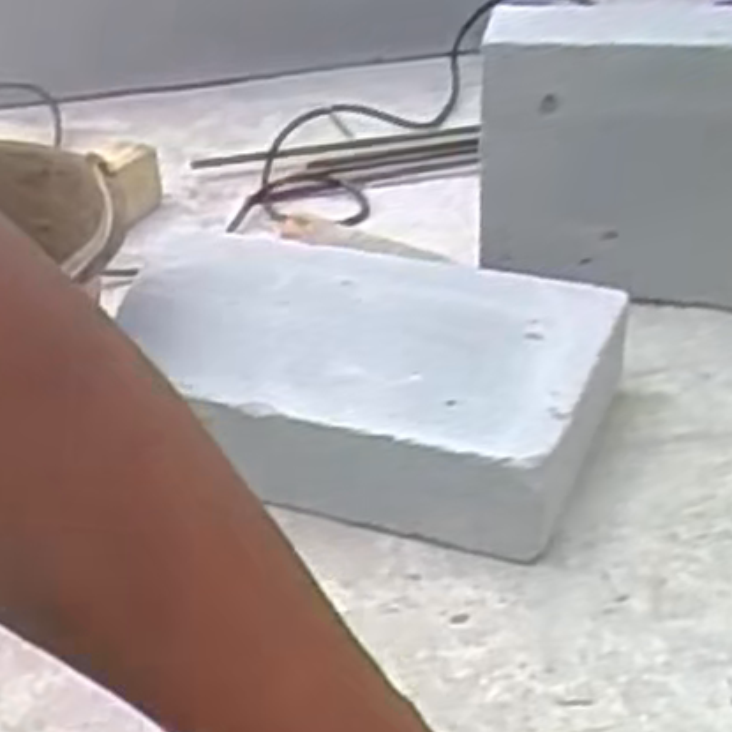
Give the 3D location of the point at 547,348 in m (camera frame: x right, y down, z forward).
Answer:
(0.110, -0.010, 0.817)

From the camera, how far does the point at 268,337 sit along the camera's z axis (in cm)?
86.1

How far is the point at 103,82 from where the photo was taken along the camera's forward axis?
132.8 cm

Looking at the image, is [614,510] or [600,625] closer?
[600,625]

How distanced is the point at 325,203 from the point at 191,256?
0.232 meters

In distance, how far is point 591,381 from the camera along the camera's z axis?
2.625 feet

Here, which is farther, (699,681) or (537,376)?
(537,376)

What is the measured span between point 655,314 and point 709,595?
0.286 meters

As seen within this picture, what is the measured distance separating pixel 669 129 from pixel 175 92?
587mm

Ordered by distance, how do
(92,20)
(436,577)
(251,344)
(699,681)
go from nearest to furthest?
(699,681) → (436,577) → (251,344) → (92,20)

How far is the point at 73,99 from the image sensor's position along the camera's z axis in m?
1.327

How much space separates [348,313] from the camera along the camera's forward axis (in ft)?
2.852

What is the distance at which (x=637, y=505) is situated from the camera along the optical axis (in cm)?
81.4

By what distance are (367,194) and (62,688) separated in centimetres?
58.2

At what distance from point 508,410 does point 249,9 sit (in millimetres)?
683

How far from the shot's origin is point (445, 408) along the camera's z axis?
0.776m

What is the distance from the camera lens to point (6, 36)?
1.319 meters

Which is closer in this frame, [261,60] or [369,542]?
[369,542]

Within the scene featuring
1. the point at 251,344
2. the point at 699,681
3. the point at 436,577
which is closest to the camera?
the point at 699,681

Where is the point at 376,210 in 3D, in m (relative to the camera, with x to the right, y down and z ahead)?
(0.008, -0.131, 1.144)

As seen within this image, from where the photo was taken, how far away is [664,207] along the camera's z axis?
0.946 m

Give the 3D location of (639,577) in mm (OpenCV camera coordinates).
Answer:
(157, 122, 756)

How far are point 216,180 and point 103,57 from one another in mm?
234
